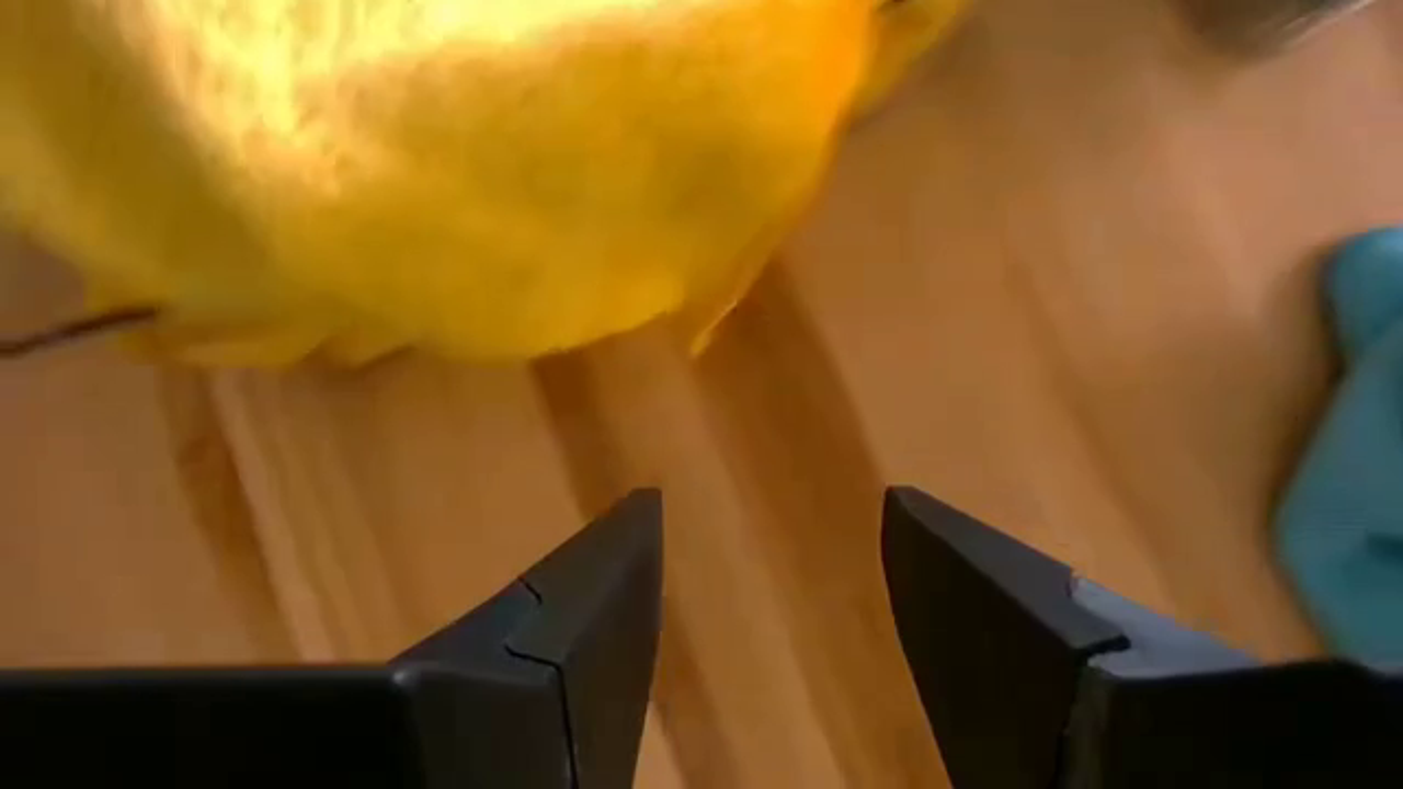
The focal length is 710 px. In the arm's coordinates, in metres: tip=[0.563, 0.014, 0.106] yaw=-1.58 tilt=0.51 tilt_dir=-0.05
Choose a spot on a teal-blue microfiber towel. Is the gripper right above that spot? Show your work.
Teal-blue microfiber towel: at (1342, 505)
Where the gripper would land: (741, 508)
Gap right in the picture ≈ 0.176 m
Gap up in the picture ≈ 0.002 m
Picture right, in the arm's axes = (cos(yaw), sin(yaw)) = (cos(-1.58), sin(-1.58)) = (-0.009, -1.000)
Picture up, in the arm's axes = (-sin(yaw), cos(yaw)) = (1.000, -0.009)
Move = gap right × picture right + gap up × picture up = 0.176 × (-0.009, -1.000) + 0.002 × (1.000, -0.009) = (0.000, -0.176) m
New position = tip + move = (0.563, 0.014) + (0.000, -0.176) = (0.563, -0.162) m
Length of the move = √(0.000² + (-0.176)²) = 0.176 m
Lined up (within 0.02 m)? 0.176 ≥ 0.02, so no
